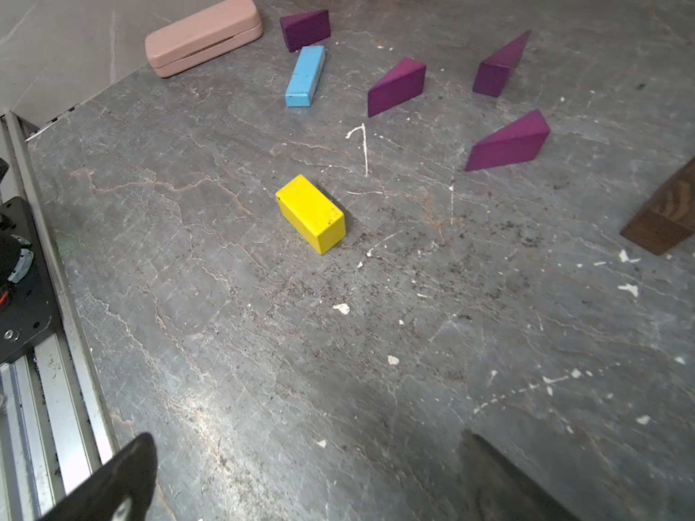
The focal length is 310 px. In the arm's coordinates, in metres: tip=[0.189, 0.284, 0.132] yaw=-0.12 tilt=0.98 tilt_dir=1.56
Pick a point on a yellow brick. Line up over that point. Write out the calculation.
Yellow brick: at (315, 216)
Spot straight below the gripper: (345, 451)
Offset right in the image ≈ -0.015 m
Offset up in the image ≈ 0.154 m
Image right, in the arm's axes = (cos(yaw), sin(yaw)) = (cos(-0.12), sin(-0.12)) = (0.993, -0.120)
Image up, in the arm's axes = (-sin(yaw), cos(yaw)) = (0.120, 0.993)
Move = offset right × image right + offset up × image up = -0.015 × (0.993, -0.120) + 0.154 × (0.120, 0.993) = (0.004, 0.155) m
New position = tip + move = (0.189, 0.284) + (0.004, 0.155) = (0.193, 0.439) m
Distance to move = √(0.004² + 0.155²) = 0.155 m
Lined up already (within 0.02 m)? 0.155 ≥ 0.02, so no
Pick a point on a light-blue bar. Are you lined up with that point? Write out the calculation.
Light-blue bar: at (309, 65)
Spot straight below the gripper: (345, 451)
Offset right in the image ≈ -0.024 m
Offset up in the image ≈ 0.372 m
Image right, in the arm's axes = (cos(yaw), sin(yaw)) = (cos(-0.12), sin(-0.12)) = (0.993, -0.120)
Image up, in the arm's axes = (-sin(yaw), cos(yaw)) = (0.120, 0.993)
Move = offset right × image right + offset up × image up = -0.024 × (0.993, -0.120) + 0.372 × (0.120, 0.993) = (0.021, 0.372) m
New position = tip + move = (0.189, 0.284) + (0.021, 0.372) = (0.210, 0.656) m
Distance to move = √(0.021² + 0.372²) = 0.373 m
Lined up (within 0.02 m)? 0.373 ≥ 0.02, so no
